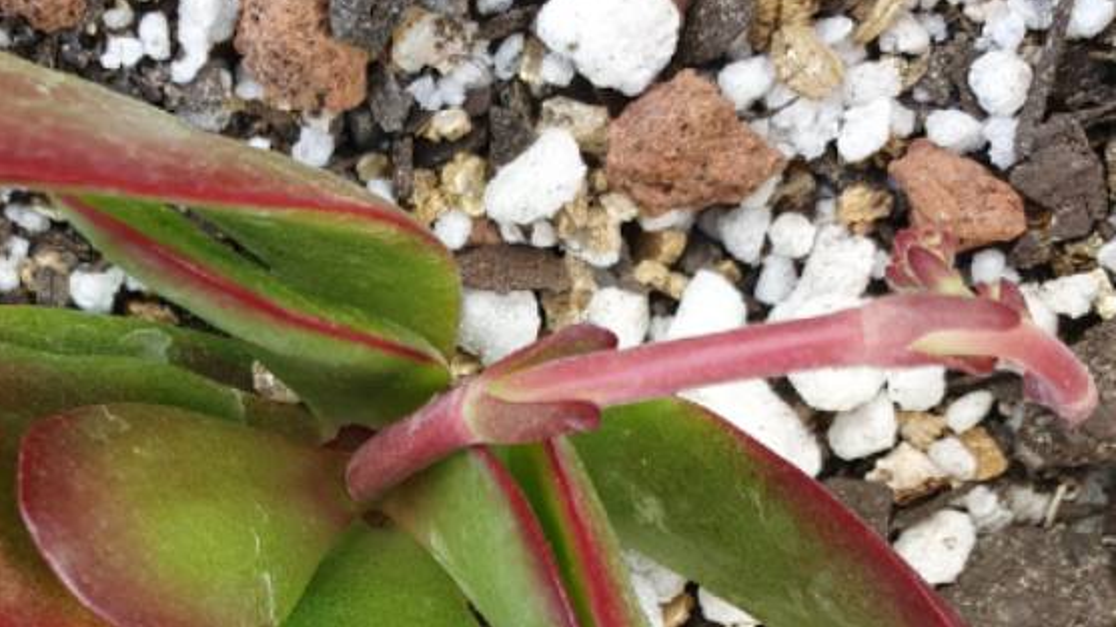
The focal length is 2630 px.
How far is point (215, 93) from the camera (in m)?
0.205
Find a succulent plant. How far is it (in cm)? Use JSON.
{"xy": [329, 519], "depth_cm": 18.0}
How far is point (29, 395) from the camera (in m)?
0.174
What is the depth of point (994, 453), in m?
0.210
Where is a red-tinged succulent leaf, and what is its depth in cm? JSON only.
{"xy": [73, 149], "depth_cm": 14.6}
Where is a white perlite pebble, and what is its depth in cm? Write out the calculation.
Location: (614, 31)
Endpoints: (537, 17), (676, 43)
Size in the image = sqrt((676 - 537)**2 + (43 - 17)**2) = 141 px
True size ~ 1.1 cm
Distance = focal length * true size / size in the image = 2630 * 1.1 / 141 = 20.5 cm
